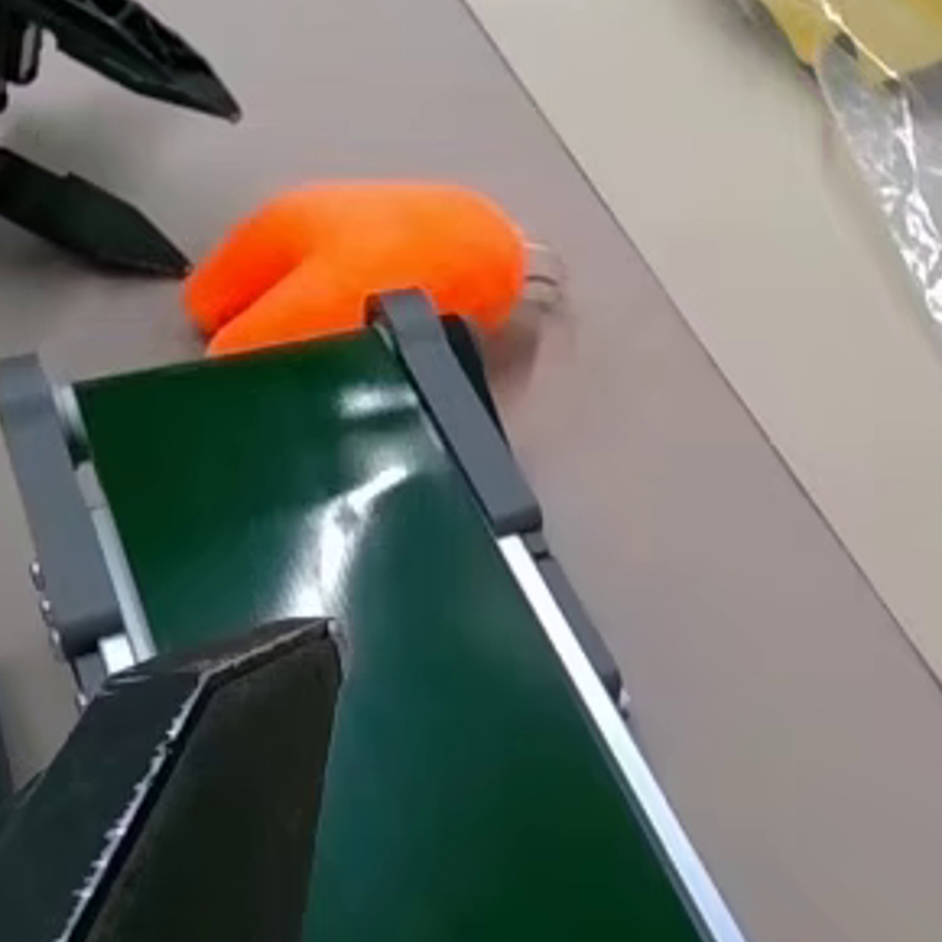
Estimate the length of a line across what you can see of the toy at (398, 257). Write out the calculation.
Actual size ≈ 10.5 cm
Endpoints: (193, 277), (523, 246)
Size in the image = √((523 − 193)² + (277 − 246)²) = 331 px
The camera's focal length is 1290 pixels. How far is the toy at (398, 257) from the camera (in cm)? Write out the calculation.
Distance = focal length × actual size / size in the image = 1290 × 10.5 / 331 = 40.9 cm
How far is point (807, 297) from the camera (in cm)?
47.6
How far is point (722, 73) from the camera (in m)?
0.56
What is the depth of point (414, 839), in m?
0.24
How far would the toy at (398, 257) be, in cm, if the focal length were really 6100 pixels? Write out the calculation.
Distance = focal length × actual size / size in the image = 6100 × 10.5 / 331 = 193.5 cm
